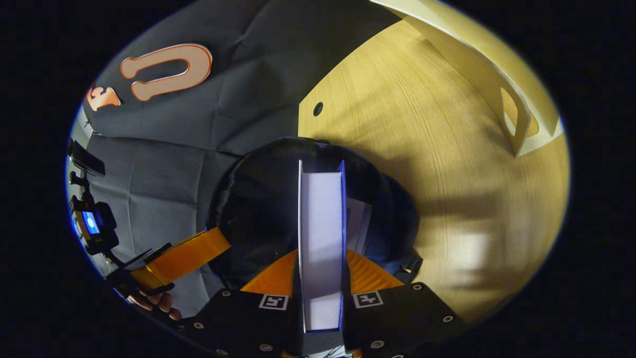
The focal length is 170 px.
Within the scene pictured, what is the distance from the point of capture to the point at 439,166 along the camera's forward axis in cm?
19.9

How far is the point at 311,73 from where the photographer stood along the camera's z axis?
47.6 cm

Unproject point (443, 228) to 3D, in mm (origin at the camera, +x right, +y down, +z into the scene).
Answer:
(175, 78, 179)

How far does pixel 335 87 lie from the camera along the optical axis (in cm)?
44.8

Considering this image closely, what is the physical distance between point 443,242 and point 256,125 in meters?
0.760

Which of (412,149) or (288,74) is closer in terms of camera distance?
(412,149)

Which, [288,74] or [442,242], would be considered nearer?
[442,242]

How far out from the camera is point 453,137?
179 millimetres

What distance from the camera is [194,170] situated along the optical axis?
60.9 centimetres

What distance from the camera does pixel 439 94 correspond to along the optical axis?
7.44 inches

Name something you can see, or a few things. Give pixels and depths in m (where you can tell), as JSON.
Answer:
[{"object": "open schoolbag", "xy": [255, 206]}, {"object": "book", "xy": [321, 238], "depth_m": 0.117}]

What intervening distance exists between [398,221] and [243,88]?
0.609 metres

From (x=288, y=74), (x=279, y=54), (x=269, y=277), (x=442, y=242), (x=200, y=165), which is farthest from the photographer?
(x=200, y=165)

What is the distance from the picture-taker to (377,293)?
6.4 cm

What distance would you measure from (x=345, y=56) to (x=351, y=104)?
0.779ft

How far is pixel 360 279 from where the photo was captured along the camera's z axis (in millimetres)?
85

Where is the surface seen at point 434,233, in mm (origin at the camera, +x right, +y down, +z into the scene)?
(167, 87, 189)

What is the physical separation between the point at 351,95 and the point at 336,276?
1.408ft
